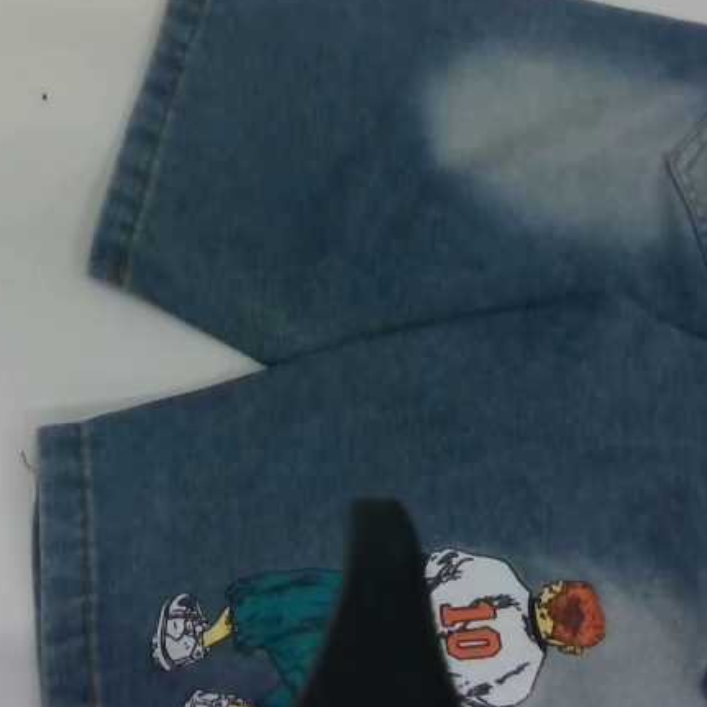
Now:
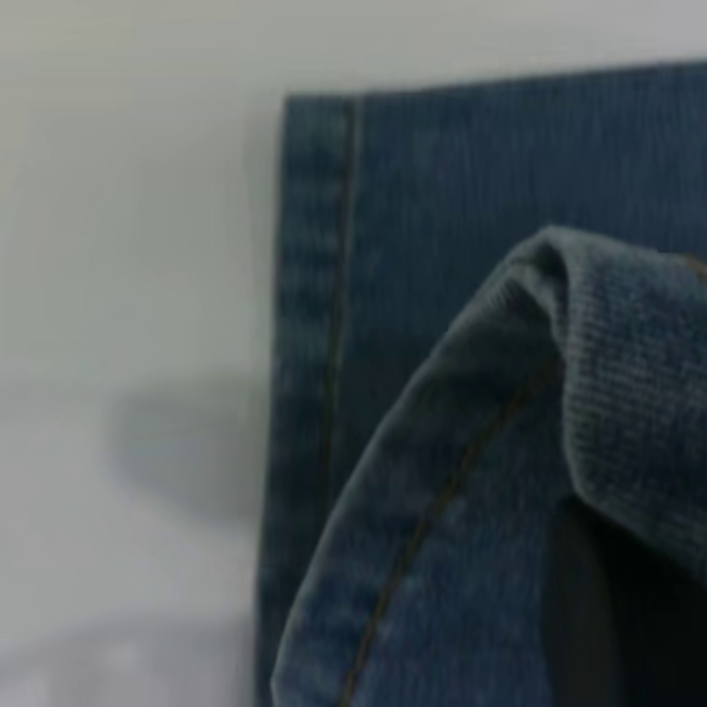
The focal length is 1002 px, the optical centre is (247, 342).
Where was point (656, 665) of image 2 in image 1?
on the gripper
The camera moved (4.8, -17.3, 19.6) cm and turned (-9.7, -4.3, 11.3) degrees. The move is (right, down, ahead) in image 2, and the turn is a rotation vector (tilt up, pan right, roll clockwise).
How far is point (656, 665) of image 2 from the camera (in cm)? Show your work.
Match in image 1: it moves with the camera, so can't triangulate
Estimated depth: about 8.8 cm
